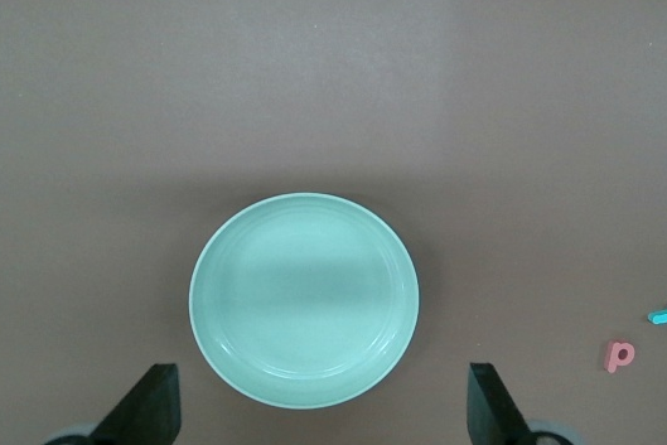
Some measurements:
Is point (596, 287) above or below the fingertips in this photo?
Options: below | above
above
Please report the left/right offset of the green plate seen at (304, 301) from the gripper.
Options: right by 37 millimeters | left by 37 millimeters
left by 37 millimeters
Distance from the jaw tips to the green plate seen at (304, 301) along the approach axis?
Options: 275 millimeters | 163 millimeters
275 millimeters
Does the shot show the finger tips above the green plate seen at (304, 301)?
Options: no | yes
no
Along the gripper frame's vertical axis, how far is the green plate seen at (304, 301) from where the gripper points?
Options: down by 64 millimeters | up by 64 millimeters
down by 64 millimeters
